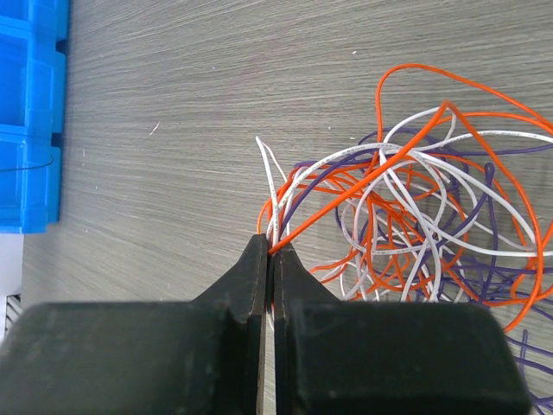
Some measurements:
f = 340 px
### the camera and point column 35, row 289 less than 130 centimeters apart? (yes/no)
yes

### Find the distance between point column 517, row 82 and the camera.
19.2 centimeters

### Looking from the camera, how much further away is point column 77, row 77 than point column 238, row 92?
20.4 centimeters

### Depth of point column 341, row 382 from the viewer?
3.0 centimeters

### How far off is point column 238, row 92 from point column 35, row 289?
58.9 centimeters

